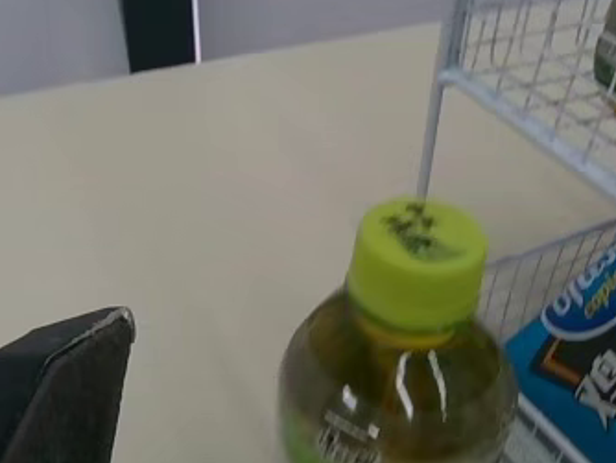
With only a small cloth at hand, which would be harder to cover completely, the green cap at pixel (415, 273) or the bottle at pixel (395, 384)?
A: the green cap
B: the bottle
B
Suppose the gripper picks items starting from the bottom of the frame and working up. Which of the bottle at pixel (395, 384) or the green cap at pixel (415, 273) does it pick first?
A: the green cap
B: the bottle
B
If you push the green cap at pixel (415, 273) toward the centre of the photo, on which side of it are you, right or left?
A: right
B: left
A
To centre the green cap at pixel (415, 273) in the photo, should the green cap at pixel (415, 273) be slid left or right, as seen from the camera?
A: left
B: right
A
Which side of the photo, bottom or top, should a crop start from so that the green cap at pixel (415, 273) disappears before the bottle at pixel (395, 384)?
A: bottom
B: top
B
